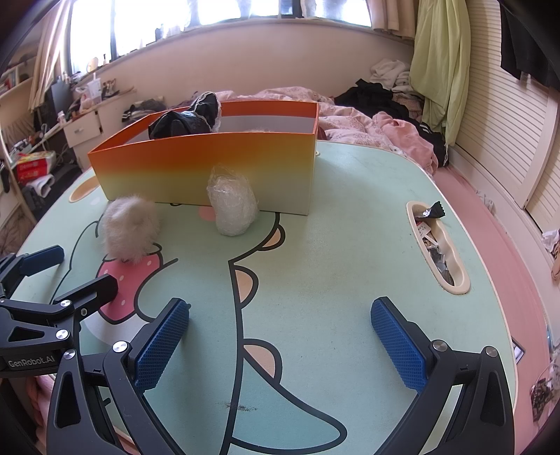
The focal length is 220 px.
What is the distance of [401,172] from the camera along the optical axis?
0.235m

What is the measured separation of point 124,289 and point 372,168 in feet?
0.923

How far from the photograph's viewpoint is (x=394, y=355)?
77 millimetres

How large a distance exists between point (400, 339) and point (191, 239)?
0.149 m

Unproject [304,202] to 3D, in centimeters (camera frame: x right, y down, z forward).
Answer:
(2.0, -2.9, 16.5)

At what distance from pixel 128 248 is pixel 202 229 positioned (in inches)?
2.42

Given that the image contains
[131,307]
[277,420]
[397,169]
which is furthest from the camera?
[397,169]

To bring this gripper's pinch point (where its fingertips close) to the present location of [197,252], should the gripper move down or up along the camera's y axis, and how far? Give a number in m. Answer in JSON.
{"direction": "up", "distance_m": 0.027}

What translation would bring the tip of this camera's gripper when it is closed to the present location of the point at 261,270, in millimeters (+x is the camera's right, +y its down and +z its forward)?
(-12, -17, 8)

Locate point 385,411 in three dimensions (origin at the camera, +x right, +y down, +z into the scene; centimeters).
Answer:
(5.4, 8.6, 7.3)

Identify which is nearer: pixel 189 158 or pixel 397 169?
pixel 189 158

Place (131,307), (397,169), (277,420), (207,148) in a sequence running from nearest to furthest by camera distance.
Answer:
(277,420), (131,307), (207,148), (397,169)

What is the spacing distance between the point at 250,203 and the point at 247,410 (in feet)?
0.425

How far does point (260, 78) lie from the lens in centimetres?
101.9

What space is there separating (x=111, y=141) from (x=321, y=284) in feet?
0.924

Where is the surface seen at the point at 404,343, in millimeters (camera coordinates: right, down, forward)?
(51, 42, 70)

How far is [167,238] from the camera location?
157 mm

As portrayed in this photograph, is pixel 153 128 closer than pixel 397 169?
Yes

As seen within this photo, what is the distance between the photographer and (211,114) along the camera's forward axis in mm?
178

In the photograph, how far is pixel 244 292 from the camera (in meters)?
0.125

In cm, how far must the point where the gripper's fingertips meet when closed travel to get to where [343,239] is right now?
6.5

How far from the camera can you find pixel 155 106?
104.4 cm

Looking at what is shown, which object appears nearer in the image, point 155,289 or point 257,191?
point 155,289

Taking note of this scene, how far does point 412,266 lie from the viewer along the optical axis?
135mm

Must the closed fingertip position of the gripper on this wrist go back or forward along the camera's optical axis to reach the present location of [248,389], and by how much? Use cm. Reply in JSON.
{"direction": "back", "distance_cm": 4.3}

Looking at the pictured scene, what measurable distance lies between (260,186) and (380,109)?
998mm

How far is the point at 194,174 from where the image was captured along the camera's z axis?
157 mm
